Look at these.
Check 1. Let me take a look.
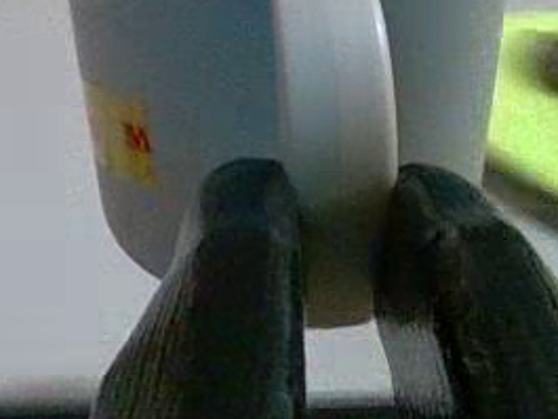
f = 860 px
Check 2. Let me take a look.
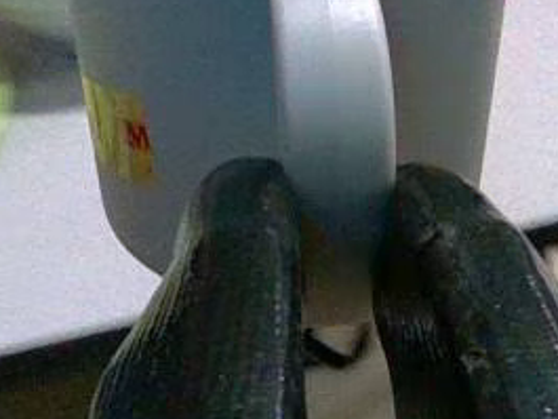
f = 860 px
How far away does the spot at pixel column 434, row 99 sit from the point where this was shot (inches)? Approximately 5.2 in.
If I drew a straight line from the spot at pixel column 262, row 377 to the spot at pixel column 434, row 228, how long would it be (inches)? Estimated: 1.0 in.
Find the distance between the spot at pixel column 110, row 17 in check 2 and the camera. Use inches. About 5.0 in.
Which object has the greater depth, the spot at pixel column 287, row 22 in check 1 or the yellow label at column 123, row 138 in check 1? The farther one is the yellow label at column 123, row 138 in check 1.
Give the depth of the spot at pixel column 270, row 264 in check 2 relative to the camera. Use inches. 2.9 in.
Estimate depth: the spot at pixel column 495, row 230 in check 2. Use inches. It's about 3.1 in away.
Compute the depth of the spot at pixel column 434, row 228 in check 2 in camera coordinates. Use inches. I'd estimate 3.1 in.
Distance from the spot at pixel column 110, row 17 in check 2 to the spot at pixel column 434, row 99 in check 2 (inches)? It comes to 2.0 in.
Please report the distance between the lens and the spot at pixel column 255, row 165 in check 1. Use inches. Depth: 3.9 in.
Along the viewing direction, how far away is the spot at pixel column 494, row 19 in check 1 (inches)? It's 5.4 in away.
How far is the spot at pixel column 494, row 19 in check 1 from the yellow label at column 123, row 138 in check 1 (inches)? That's roughly 2.5 in.
